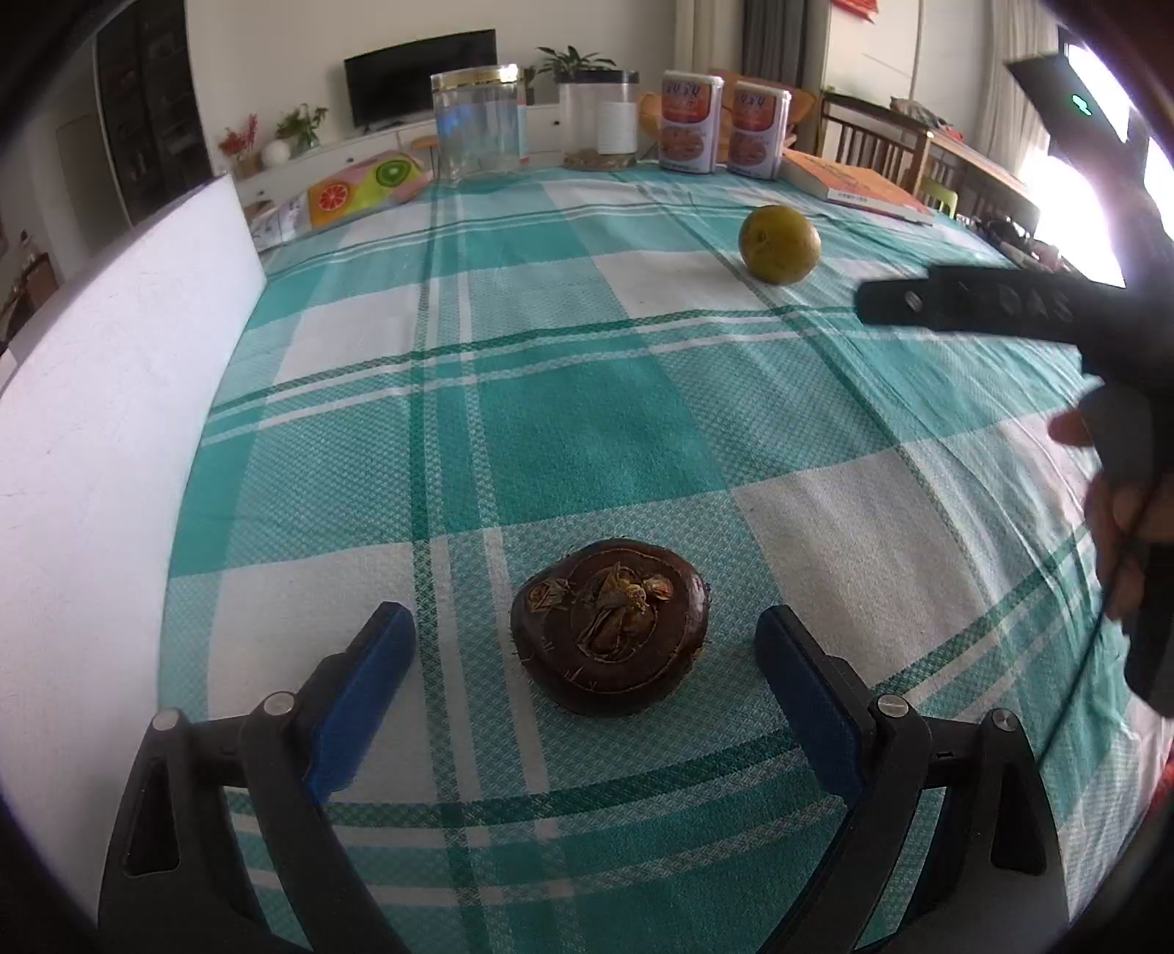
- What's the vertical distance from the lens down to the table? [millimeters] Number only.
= 114
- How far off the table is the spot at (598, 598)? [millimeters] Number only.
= 22
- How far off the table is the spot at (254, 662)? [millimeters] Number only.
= 0
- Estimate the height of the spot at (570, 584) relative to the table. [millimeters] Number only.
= 20
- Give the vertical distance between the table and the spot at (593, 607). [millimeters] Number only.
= 22
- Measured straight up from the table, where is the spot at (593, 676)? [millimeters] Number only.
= 18
